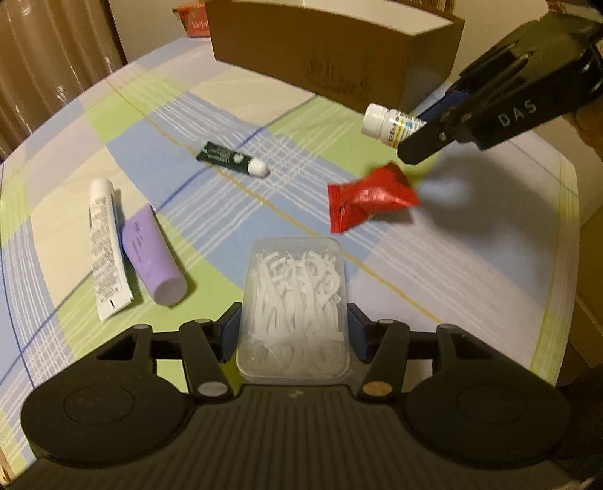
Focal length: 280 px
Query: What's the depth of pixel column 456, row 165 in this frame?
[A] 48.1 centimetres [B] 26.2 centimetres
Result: [B] 26.2 centimetres
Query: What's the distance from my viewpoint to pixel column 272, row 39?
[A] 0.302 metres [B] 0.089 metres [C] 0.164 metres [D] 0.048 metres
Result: [A] 0.302 metres
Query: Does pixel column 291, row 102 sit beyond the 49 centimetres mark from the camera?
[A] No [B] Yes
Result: [A] No
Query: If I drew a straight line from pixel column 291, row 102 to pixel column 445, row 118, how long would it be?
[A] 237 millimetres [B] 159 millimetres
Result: [A] 237 millimetres
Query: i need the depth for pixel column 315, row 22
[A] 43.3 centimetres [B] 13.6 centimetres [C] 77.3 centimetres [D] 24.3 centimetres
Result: [D] 24.3 centimetres
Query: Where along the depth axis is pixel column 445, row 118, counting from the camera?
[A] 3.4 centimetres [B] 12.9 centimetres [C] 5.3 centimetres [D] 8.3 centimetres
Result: [B] 12.9 centimetres
